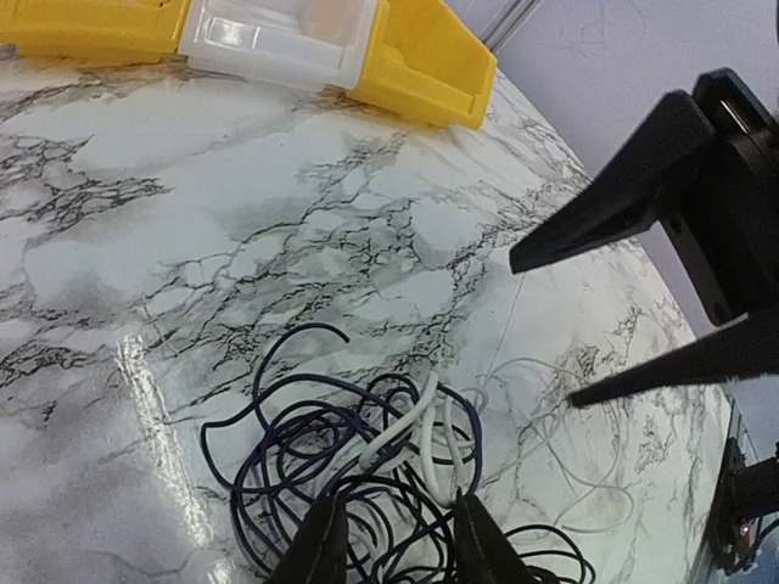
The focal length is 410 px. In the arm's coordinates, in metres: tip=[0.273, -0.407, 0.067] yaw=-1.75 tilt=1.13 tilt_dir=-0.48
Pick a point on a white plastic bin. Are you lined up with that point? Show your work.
White plastic bin: at (296, 43)
Going straight down, the gripper lands at: (319, 523)
Offset right in the picture ≈ -0.064 m
Offset up in the picture ≈ 0.248 m
Picture right, in the arm's axes = (cos(yaw), sin(yaw)) = (cos(-1.75), sin(-1.75)) = (-0.178, -0.984)
Picture up, in the arm's axes = (-sin(yaw), cos(yaw)) = (0.984, -0.178)
Move = offset right · picture right + offset up · picture up = -0.064 · (-0.178, -0.984) + 0.248 · (0.984, -0.178) = (0.255, 0.019) m
Goal = tip + move = (0.273, -0.407) + (0.255, 0.019) = (0.528, -0.388) m
Distance to move = √(0.255² + 0.019²) = 0.256 m
Lined up (within 0.02 m)? 0.256 ≥ 0.02, so no
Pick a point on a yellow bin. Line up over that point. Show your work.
Yellow bin: at (431, 41)
Going straight down, the gripper lands at: (319, 523)
Offset right in the picture ≈ 0.049 m
Offset up in the picture ≈ 0.403 m
Picture right, in the arm's axes = (cos(yaw), sin(yaw)) = (cos(-1.75), sin(-1.75)) = (-0.178, -0.984)
Picture up, in the arm's axes = (-sin(yaw), cos(yaw)) = (0.984, -0.178)
Move = offset right · picture right + offset up · picture up = 0.049 · (-0.178, -0.984) + 0.403 · (0.984, -0.178) = (0.388, -0.120) m
Goal = tip + move = (0.273, -0.407) + (0.388, -0.120) = (0.661, -0.527) m
Distance to move = √(0.388² + (-0.120)²) = 0.406 m
Lined up already (within 0.02 m)? 0.406 ≥ 0.02, so no
